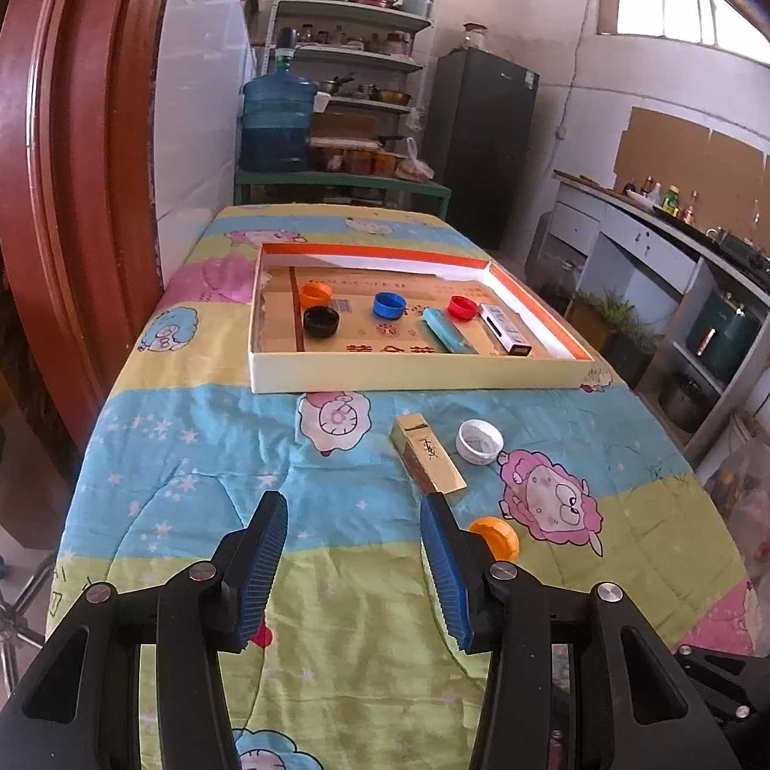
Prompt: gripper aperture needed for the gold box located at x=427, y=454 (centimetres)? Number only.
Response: 2.5

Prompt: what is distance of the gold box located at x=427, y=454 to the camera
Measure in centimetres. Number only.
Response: 20.5

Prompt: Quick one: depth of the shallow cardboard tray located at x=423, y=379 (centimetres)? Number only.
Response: 26.2

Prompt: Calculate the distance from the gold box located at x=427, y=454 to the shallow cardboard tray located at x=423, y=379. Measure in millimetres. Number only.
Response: 74

